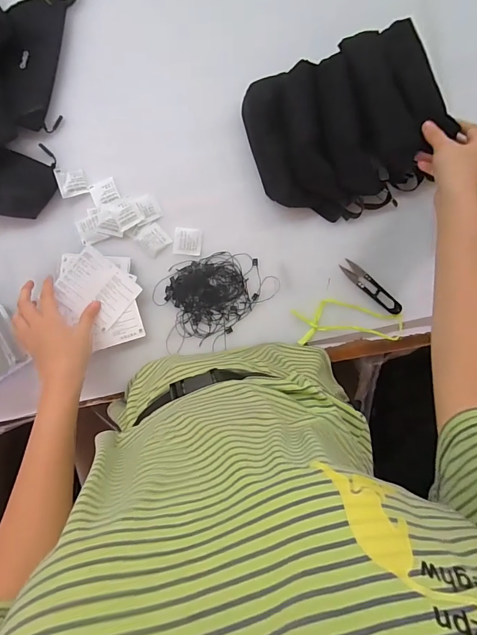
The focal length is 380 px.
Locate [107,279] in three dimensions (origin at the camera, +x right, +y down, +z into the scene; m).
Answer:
(-0.189, -0.054, 0.532)

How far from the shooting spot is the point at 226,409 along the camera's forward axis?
347mm

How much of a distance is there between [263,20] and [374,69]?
21.3cm

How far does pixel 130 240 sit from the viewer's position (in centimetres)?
54.8

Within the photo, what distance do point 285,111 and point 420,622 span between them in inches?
20.39

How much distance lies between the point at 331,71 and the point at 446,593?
52.9 cm

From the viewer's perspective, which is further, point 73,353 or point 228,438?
point 73,353

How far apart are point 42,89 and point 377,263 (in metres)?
0.557

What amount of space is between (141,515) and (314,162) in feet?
1.471

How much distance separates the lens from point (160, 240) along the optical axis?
1.811 feet

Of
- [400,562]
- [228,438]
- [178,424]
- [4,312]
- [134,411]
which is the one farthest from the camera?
[4,312]

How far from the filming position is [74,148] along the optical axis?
550 mm

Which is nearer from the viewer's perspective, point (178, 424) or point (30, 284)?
point (178, 424)

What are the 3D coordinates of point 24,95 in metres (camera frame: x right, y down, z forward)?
(-0.312, -0.323, 0.515)

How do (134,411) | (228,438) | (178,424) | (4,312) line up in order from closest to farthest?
(228,438) → (178,424) → (134,411) → (4,312)

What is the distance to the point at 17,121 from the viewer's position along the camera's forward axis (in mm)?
513

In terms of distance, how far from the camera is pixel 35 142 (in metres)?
0.528

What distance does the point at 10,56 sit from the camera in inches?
19.71

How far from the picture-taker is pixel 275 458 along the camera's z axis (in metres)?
0.264

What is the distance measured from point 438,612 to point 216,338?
0.409 meters

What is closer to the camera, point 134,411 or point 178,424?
point 178,424

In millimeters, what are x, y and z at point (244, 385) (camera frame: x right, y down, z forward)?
(6, 68, 388)

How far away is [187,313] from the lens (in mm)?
557
